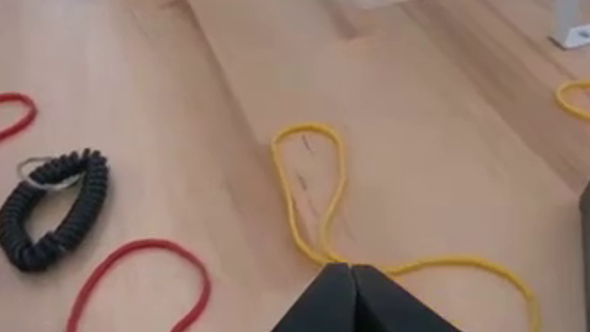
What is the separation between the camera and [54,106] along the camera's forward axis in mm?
281

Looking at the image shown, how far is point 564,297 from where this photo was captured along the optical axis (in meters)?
0.20

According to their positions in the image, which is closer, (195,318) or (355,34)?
(195,318)

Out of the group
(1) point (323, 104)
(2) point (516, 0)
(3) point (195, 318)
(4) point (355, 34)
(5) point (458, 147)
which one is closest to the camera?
(3) point (195, 318)

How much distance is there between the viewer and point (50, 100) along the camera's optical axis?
0.28 m

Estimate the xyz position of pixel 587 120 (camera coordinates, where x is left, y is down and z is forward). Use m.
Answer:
(-0.136, -0.021, 0.267)

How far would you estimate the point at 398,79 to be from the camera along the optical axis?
292 mm

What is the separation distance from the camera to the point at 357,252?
0.21 meters

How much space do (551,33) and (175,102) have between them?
20.4 centimetres

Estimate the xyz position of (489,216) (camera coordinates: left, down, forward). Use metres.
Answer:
(-0.077, 0.020, 0.225)

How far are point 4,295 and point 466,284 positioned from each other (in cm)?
16.4

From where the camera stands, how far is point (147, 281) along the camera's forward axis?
0.21m

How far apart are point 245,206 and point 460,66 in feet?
0.47

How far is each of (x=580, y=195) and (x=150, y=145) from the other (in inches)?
7.25

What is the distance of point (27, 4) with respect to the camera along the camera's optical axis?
353mm

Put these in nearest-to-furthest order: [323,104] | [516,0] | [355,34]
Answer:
[323,104], [355,34], [516,0]

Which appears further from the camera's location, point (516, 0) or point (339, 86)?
point (516, 0)

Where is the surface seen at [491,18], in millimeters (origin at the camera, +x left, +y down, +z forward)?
(-113, -85, 334)

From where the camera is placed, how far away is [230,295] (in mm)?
202

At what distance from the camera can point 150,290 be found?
8.02 inches

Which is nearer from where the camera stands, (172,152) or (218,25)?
(172,152)

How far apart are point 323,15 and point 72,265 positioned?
202 mm

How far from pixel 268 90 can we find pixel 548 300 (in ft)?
0.52
